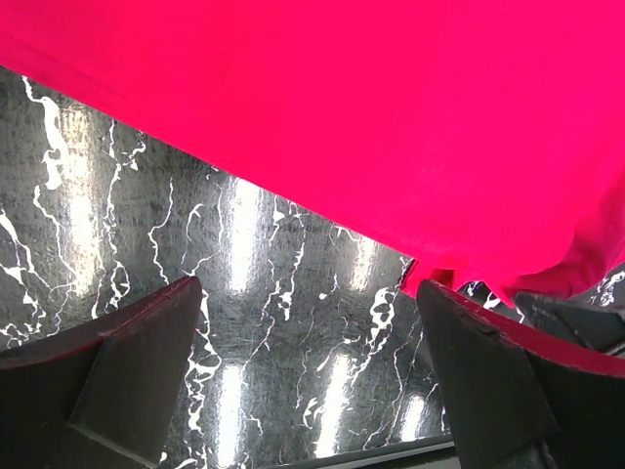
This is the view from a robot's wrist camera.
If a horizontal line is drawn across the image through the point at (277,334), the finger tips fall above it.
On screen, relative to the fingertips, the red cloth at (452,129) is higher.
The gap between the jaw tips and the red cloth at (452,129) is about 20.5 cm.
